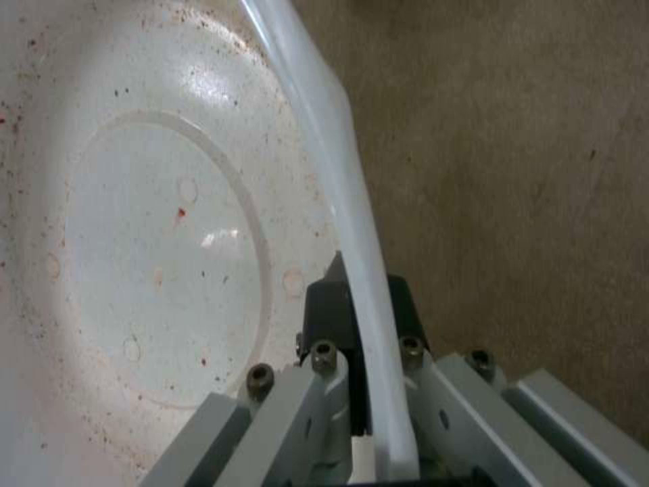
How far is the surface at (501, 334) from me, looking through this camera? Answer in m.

0.686m or so.

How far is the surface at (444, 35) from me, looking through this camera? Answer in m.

0.603m or so.

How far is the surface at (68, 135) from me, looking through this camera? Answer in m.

0.163m or so.

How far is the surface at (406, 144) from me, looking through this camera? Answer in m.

0.674m or so.

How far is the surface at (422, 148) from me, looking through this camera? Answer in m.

0.665m or so.

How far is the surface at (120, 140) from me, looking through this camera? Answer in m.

0.162m or so.

